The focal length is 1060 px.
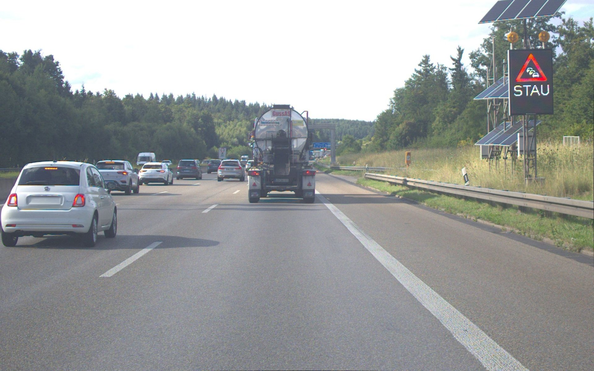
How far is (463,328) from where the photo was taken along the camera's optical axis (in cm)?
971

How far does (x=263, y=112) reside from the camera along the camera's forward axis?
3833cm

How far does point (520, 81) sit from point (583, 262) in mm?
17697

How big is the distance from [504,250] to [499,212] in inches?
382

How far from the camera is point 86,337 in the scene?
9081mm

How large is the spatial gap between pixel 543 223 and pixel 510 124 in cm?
1738

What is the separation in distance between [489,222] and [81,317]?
1777 centimetres

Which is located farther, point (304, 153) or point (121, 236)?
point (304, 153)

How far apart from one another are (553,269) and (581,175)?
1808cm

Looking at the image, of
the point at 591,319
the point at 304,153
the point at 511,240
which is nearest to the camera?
the point at 591,319

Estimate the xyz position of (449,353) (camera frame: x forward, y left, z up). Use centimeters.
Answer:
(843, -122, -135)

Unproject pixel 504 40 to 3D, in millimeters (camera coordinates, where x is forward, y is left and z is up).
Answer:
(39515, -7804, 5220)

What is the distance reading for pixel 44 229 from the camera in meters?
17.2

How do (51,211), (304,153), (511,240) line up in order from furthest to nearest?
(304,153), (511,240), (51,211)

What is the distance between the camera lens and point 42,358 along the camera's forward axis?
814 cm

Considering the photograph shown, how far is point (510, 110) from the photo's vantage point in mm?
39899

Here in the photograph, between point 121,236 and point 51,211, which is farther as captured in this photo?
point 121,236

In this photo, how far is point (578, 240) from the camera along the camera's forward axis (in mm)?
18836

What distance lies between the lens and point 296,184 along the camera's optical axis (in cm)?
4092

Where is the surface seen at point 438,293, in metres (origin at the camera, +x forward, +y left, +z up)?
(12.29, -1.66, -1.28)

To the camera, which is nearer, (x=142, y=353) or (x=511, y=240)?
(x=142, y=353)

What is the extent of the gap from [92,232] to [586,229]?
29.8ft

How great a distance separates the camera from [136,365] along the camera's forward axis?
787cm
